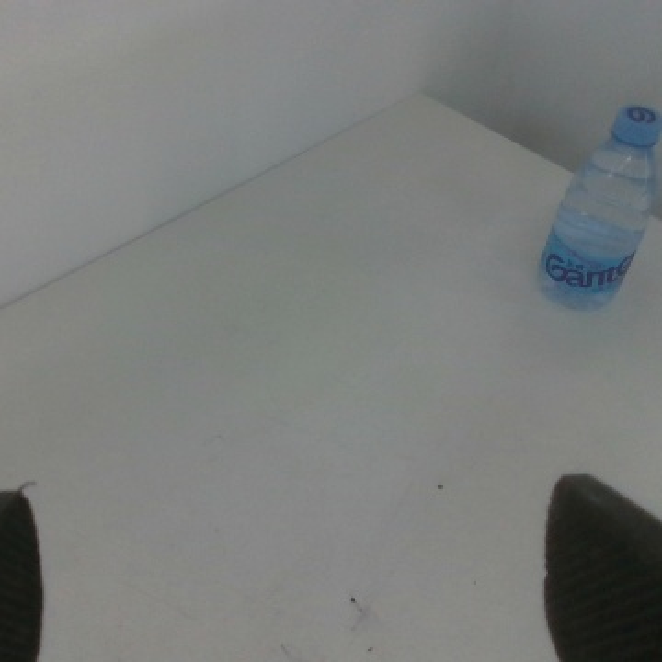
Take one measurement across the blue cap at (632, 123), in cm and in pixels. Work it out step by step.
Real size ~ 2.9 cm
Edges: (616, 118), (660, 133)
Apparent size = sqrt((660 - 616)**2 + (133 - 118)**2) = 46 px
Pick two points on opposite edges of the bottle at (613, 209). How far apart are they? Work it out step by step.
Real size ~ 5.8 cm
Edges: (566, 192), (645, 221)
Apparent size = sqrt((645 - 566)**2 + (221 - 192)**2) = 84 px
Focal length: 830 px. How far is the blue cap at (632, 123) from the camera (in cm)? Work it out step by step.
Distance = focal length * real size / apparent size = 830 * 2.9 / 46 = 52.3 cm
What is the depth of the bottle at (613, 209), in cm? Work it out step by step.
Distance = focal length * real size / apparent size = 830 * 5.8 / 84 = 57.3 cm
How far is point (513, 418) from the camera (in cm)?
60.3
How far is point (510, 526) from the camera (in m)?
0.54
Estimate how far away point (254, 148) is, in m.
0.79
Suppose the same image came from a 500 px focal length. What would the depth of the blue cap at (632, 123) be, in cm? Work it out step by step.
Distance = focal length * real size / apparent size = 500 * 2.9 / 46 = 31.5 cm
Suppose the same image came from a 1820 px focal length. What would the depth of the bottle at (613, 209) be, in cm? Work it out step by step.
Distance = focal length * real size / apparent size = 1820 * 5.8 / 84 = 125.7 cm
